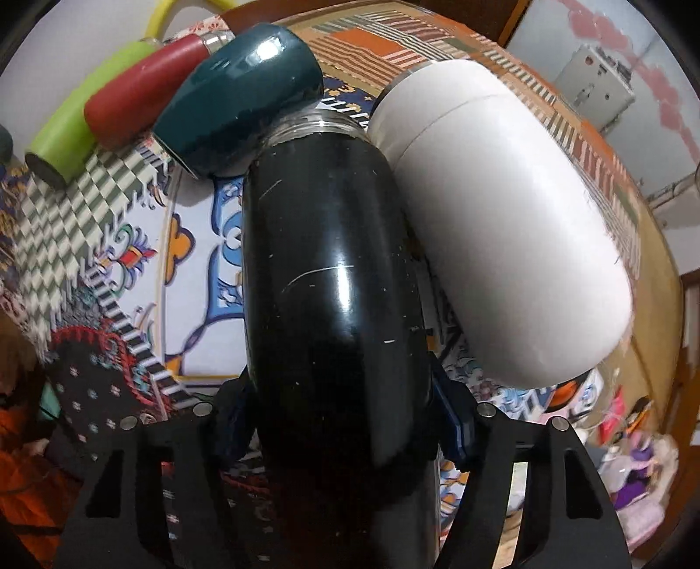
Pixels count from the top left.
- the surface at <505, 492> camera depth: 0.042 meters
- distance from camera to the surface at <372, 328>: 0.074 meters
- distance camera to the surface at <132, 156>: 0.147 meters
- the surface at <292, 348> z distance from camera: 0.074 meters
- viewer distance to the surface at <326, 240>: 0.077 meters
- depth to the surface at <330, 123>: 0.090 meters
